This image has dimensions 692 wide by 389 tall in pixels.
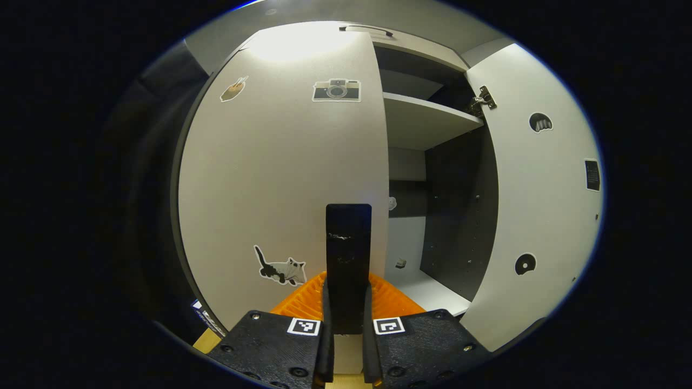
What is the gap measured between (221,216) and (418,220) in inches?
19.64

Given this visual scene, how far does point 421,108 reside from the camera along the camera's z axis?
0.781ft

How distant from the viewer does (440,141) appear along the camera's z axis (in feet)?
1.257

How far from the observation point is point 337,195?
6.21 inches

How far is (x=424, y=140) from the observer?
39.3cm

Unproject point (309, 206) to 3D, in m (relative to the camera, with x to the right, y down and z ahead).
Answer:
(-0.034, 0.010, 0.155)

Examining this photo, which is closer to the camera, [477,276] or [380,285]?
[380,285]

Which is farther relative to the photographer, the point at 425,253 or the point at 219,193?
the point at 425,253

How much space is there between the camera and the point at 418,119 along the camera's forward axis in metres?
0.282

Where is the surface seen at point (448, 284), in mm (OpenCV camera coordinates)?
(269, 262, 339)

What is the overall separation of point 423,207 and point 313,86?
47.0 cm

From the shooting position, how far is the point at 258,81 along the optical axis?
150 mm

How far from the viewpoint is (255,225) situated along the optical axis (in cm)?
15.1

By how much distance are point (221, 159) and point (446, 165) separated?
1.519 feet

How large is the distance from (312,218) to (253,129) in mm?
122

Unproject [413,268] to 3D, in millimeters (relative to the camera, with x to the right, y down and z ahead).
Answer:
(225, 271, 502)

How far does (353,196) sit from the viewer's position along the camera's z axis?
6.26 inches

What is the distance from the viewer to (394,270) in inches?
19.44

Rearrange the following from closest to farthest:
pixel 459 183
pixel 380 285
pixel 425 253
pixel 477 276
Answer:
1. pixel 380 285
2. pixel 477 276
3. pixel 459 183
4. pixel 425 253

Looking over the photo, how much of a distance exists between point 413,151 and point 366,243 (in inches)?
18.11

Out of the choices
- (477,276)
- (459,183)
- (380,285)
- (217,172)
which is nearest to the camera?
(380,285)

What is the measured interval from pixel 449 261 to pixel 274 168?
0.449m
